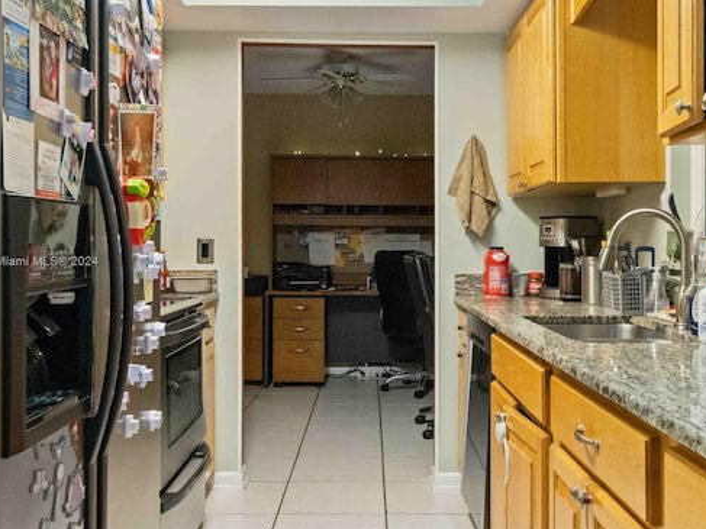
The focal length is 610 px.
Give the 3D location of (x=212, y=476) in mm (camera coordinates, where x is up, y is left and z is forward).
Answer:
(-1010, 669, 2960)

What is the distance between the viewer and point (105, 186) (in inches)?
49.0

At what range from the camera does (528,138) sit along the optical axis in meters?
2.65

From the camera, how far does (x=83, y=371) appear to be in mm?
1232

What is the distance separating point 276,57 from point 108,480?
3.76 metres

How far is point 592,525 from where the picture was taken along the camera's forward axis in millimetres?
1196

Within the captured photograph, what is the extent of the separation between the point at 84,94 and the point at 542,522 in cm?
144

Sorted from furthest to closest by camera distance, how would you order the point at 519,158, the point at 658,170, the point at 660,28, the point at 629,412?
the point at 519,158 > the point at 658,170 > the point at 660,28 > the point at 629,412

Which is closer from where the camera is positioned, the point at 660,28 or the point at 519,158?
the point at 660,28

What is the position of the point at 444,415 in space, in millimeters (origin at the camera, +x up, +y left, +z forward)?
(-743, -451, 3013)

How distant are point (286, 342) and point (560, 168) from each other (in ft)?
10.7

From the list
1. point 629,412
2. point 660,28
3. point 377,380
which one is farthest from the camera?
point 377,380

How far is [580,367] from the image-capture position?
3.94 ft

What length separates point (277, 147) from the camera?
5.84 m

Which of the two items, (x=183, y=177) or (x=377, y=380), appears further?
(x=377, y=380)

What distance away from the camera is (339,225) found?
578cm

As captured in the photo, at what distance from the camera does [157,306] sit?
1.89m

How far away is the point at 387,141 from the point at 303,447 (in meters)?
3.28

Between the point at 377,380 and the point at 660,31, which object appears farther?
the point at 377,380

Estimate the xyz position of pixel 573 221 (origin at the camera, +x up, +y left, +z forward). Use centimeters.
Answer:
(20, -101, 277)

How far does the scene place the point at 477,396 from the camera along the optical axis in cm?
235

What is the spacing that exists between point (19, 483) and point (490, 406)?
1523 mm

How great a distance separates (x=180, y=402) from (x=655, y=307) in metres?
1.71
